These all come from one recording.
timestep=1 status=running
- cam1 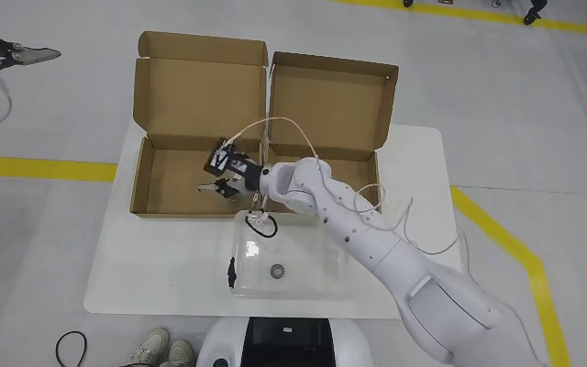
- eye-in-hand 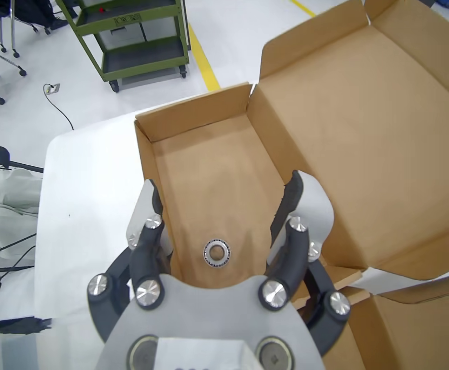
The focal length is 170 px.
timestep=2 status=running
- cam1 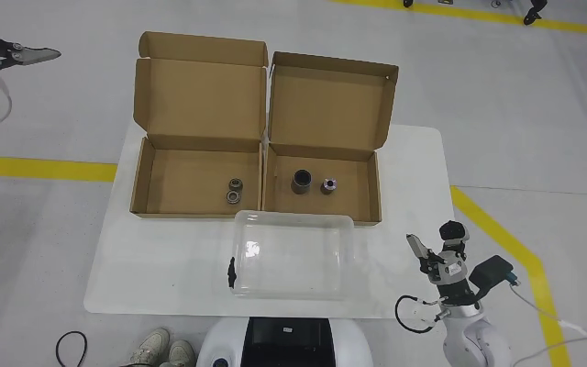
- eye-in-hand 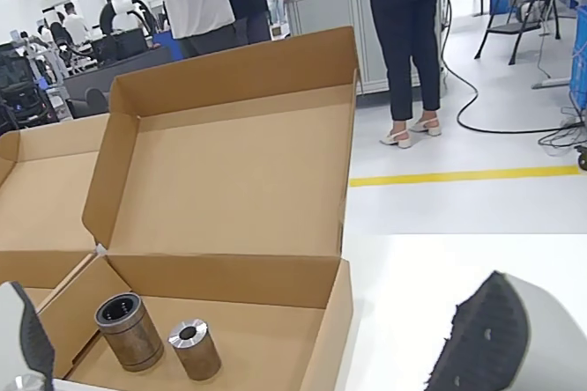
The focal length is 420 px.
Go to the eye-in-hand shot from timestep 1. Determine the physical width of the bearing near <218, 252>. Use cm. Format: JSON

{"answer_cm": 4}

